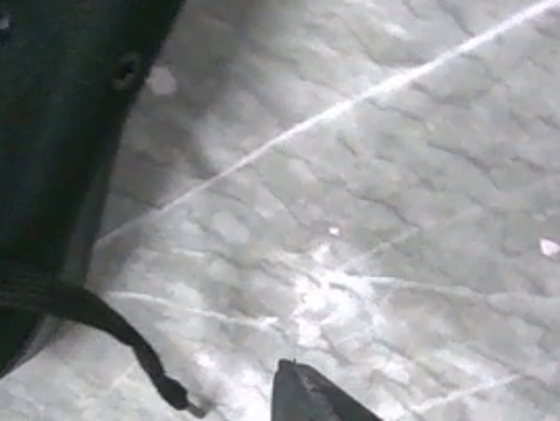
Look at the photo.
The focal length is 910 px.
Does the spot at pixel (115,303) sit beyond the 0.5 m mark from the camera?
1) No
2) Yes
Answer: 1
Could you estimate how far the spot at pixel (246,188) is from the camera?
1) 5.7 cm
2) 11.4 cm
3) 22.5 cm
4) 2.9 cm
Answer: 3
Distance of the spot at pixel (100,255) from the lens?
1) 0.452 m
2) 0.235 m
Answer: 2
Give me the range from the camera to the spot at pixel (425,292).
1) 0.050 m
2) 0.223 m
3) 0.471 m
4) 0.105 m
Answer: 2
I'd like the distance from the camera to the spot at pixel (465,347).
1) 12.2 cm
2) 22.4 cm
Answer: 2
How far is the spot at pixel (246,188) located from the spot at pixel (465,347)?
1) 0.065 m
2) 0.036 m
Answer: 1
